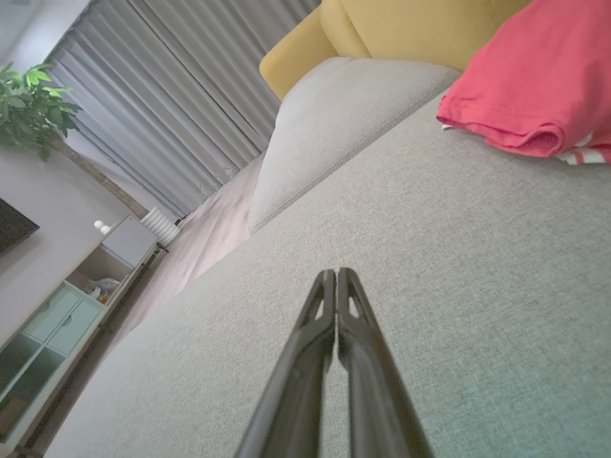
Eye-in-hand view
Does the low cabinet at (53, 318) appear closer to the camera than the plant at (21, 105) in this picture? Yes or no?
Yes.
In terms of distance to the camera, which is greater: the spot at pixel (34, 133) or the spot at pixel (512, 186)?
spot at pixel (34, 133)
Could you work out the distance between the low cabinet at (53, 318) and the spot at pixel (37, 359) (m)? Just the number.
0.25
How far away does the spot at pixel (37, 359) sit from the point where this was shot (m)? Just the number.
1.89
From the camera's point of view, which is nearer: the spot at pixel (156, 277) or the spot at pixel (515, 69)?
spot at pixel (515, 69)
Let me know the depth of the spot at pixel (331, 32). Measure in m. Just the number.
2.08
